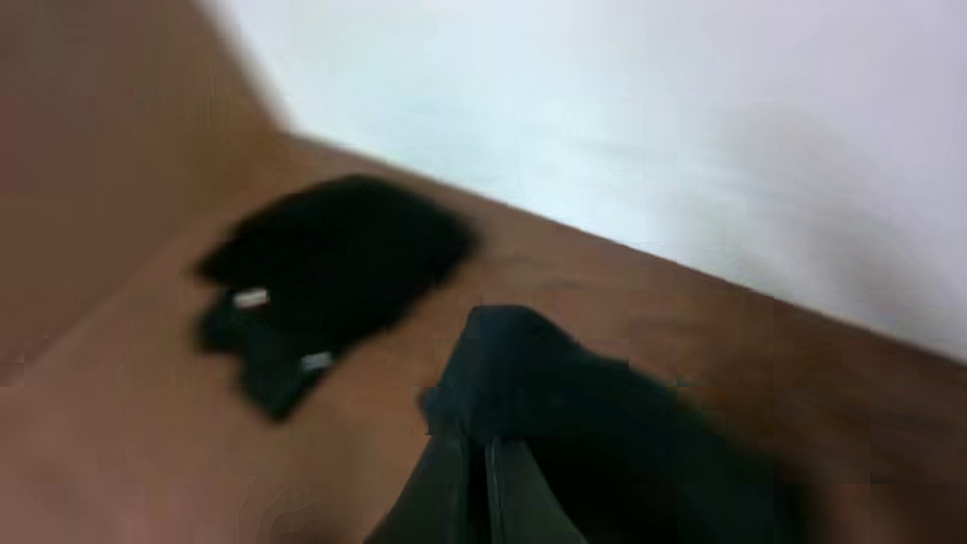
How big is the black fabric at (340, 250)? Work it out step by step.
Actual size ≈ 31.8 cm
Edge pixels: (230, 351), (407, 191)
Apparent size = √((407 - 230)² + (351 - 191)²) = 239 px
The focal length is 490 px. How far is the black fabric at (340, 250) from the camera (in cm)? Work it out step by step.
Distance from the camera = focal length · actual size / apparent size = 490 · 31.8 / 239 = 65.2 cm
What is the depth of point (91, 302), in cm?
74.8
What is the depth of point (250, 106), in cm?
83.3
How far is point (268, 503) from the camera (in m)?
0.519
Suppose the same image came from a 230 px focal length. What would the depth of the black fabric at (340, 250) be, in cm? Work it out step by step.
Distance from the camera = focal length · actual size / apparent size = 230 · 31.8 / 239 = 30.6 cm
